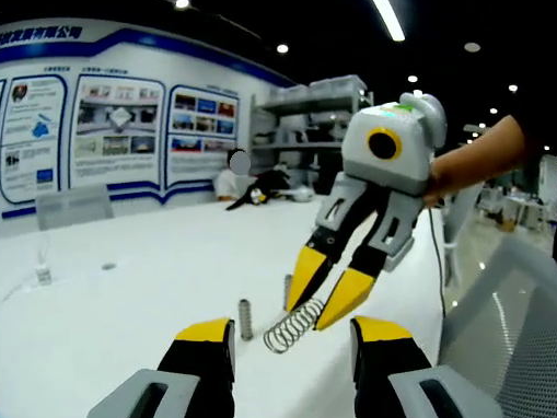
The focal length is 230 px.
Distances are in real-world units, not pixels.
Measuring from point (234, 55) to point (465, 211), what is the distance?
299.7 cm

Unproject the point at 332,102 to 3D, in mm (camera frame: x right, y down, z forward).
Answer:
(613, -1244, 2448)

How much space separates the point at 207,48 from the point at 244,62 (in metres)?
0.613

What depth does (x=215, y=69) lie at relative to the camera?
92.16 inches

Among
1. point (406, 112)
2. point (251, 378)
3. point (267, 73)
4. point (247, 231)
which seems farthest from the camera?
point (267, 73)

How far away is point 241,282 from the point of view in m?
0.416

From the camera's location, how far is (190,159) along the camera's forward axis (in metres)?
2.362

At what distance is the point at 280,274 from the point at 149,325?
10.81 inches

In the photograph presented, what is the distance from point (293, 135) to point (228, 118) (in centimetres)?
83.2

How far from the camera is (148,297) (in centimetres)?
33.4

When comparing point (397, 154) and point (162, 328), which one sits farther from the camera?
point (162, 328)

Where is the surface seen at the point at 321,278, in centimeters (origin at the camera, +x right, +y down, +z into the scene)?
(3.0, 5.0, 16.0)

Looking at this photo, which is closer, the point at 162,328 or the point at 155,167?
the point at 162,328

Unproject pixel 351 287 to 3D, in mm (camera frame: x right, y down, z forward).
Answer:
(47, 51, 139)

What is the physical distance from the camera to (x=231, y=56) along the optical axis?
247.1 cm

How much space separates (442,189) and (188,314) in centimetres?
38.2

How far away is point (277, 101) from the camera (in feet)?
9.007

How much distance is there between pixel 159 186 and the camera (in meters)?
2.123

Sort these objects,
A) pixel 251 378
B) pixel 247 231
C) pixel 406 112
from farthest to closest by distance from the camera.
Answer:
pixel 247 231
pixel 251 378
pixel 406 112

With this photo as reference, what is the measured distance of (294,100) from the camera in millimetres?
2587

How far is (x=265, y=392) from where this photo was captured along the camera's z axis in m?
0.178

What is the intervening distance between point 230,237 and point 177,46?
242.1 centimetres

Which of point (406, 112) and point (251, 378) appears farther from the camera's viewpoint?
point (251, 378)
